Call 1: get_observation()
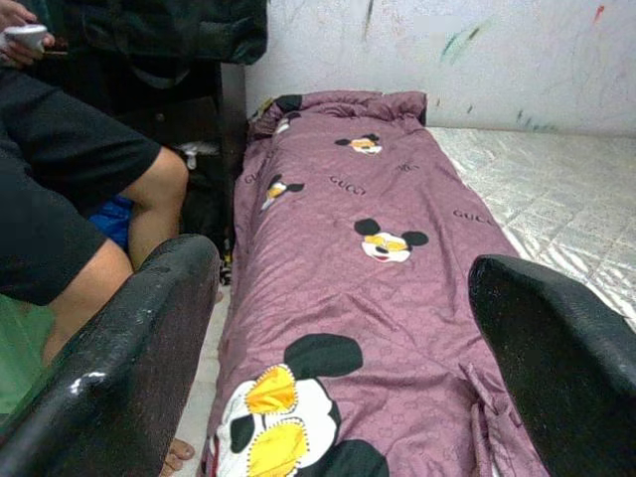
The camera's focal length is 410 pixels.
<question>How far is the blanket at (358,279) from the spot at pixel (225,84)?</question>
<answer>67.6 cm</answer>
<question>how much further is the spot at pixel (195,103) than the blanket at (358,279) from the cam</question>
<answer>37.1 cm</answer>
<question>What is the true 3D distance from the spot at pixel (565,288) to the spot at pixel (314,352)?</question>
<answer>48.0 cm</answer>
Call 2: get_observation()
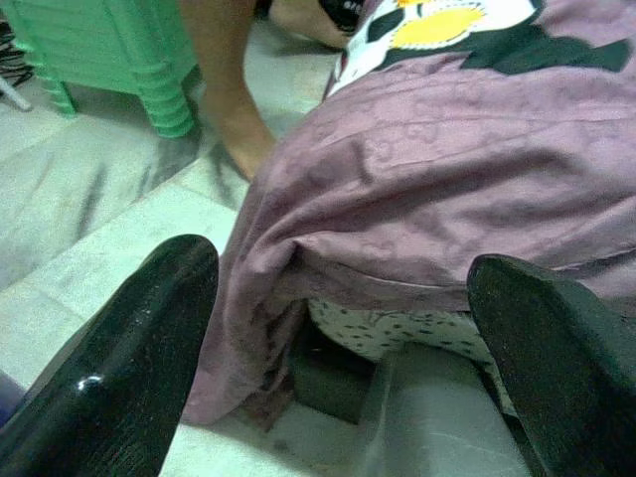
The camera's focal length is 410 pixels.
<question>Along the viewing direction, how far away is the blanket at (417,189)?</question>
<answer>16.3 cm</answer>
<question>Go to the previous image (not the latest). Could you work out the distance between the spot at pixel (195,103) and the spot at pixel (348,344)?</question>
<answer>77.0 cm</answer>
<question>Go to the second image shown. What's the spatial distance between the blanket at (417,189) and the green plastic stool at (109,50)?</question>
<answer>77.3 cm</answer>
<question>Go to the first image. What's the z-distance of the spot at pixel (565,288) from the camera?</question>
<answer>7.1 cm</answer>
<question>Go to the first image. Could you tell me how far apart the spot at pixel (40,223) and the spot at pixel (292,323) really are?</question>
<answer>36.9 cm</answer>
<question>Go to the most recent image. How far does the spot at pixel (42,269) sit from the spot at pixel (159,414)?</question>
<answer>73.9 cm</answer>
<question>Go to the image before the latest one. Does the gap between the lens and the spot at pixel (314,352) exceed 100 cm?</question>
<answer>no</answer>
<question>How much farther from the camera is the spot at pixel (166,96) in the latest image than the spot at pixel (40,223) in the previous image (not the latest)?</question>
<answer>23.1 cm</answer>
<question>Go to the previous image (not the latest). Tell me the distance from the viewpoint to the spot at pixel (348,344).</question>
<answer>53.8 cm</answer>
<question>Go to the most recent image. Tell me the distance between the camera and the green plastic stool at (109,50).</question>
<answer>73.0 cm</answer>
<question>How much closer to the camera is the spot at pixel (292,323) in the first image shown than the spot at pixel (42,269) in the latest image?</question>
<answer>9.5 cm</answer>
